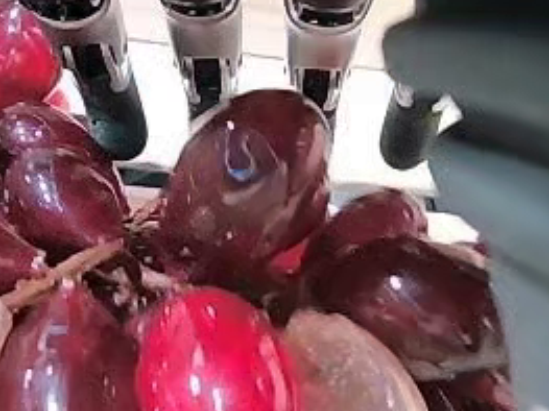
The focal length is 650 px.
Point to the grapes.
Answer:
(105, 376)

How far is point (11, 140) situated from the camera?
0.458 ft

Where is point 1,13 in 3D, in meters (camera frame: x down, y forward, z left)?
(-0.045, 0.166, 0.066)

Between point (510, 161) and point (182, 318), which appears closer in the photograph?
point (510, 161)

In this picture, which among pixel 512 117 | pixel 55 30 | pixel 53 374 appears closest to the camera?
pixel 512 117

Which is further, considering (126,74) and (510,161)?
(126,74)

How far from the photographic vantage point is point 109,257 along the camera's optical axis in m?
0.12

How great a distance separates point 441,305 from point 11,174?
0.09 metres

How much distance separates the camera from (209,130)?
118 mm

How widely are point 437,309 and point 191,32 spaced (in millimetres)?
75

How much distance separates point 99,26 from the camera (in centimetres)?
12.5

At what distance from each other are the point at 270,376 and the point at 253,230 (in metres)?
0.03

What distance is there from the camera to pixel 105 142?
0.15 meters

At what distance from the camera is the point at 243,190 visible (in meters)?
0.11

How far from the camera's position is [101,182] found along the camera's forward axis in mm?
132

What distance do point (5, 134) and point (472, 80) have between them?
0.11 m

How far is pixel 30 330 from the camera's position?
0.298 ft

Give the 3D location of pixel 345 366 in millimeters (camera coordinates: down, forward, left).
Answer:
(24, 96, -10)
